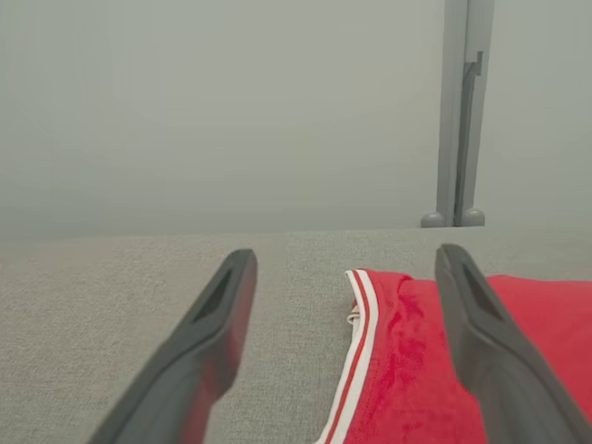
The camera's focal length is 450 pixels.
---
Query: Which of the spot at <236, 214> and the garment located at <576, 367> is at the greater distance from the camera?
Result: the spot at <236, 214>
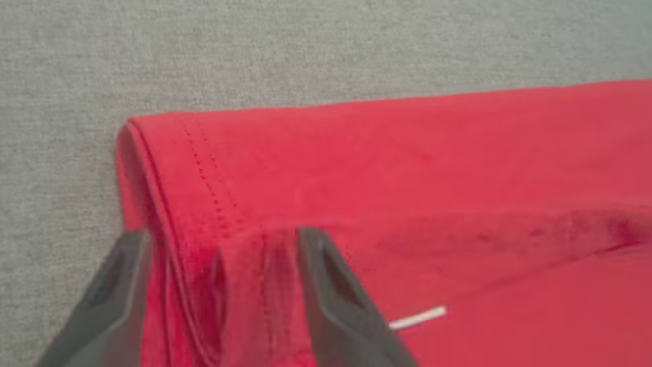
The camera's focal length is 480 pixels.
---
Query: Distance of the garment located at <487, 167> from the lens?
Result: 20.2 cm
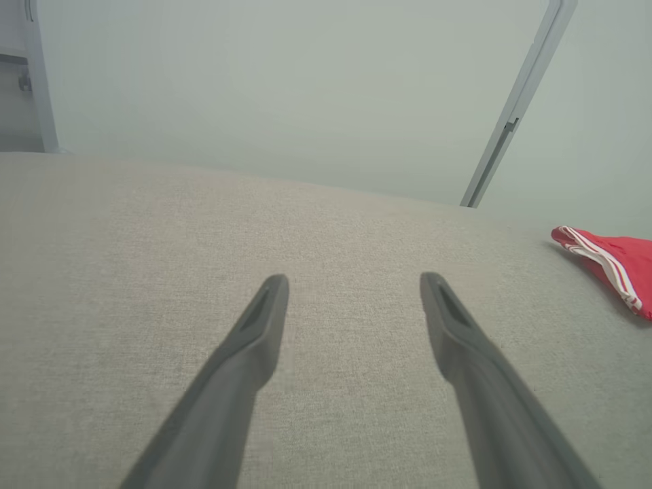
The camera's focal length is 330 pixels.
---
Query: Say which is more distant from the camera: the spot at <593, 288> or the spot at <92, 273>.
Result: the spot at <593, 288>
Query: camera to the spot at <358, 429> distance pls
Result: 20.6 cm
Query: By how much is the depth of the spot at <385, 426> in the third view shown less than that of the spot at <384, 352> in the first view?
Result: 4.5 cm
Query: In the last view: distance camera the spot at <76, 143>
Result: 65.3 cm
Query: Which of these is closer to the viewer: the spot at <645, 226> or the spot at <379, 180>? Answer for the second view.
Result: the spot at <379, 180>
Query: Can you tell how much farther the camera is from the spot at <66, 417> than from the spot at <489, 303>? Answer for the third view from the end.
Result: 21.1 cm
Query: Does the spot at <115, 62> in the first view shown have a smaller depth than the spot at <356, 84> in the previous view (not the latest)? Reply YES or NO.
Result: NO
